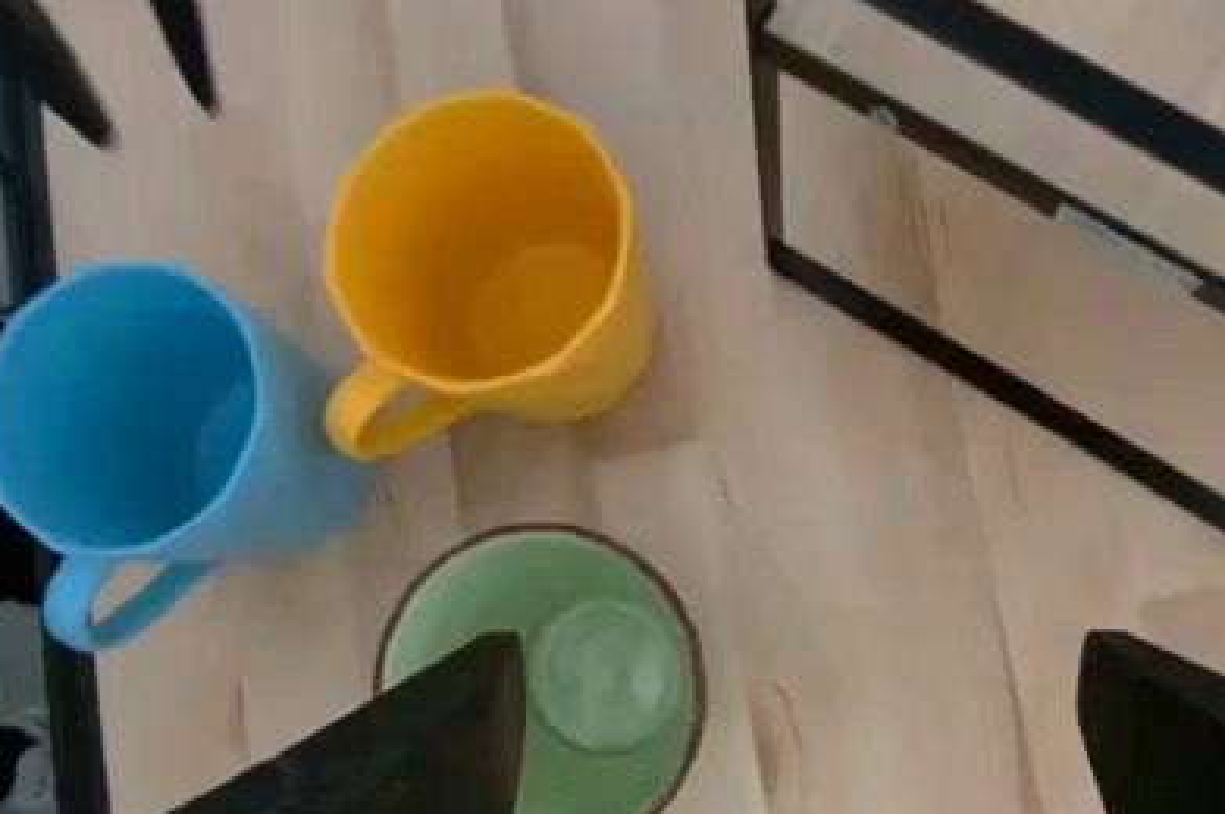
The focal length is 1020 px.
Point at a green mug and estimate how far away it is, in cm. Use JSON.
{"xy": [549, 583], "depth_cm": 28.0}
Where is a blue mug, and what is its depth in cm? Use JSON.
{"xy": [158, 458], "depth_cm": 36.9}
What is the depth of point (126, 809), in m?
0.371
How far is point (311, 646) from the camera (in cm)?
37.4
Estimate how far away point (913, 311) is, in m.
0.371
